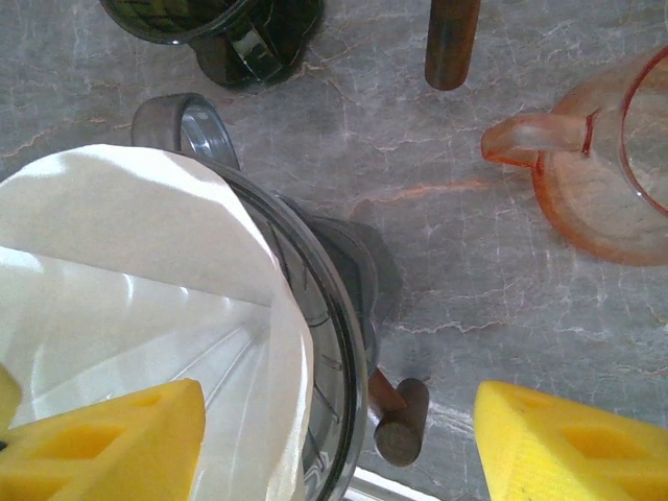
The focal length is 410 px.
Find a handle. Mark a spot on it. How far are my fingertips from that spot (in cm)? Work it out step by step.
Where the fingertips would meet: at (339, 400), depth ≈ 9.3 cm
Handle: at (516, 140), depth ≈ 16.9 cm
Ahead = object depth - fingertip depth = 16.9 - 9.3 = 7.6 cm
Right of the fingertips ≈ 7.4 cm
Down from the fingertips ≈ -8.0 cm
Distance = √(ahead² + right² + down²) = √(7.6² + 7.4² + (-8.0)²) = 13.3 cm
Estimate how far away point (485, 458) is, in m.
0.087
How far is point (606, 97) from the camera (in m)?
0.158
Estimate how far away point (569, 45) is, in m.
0.225
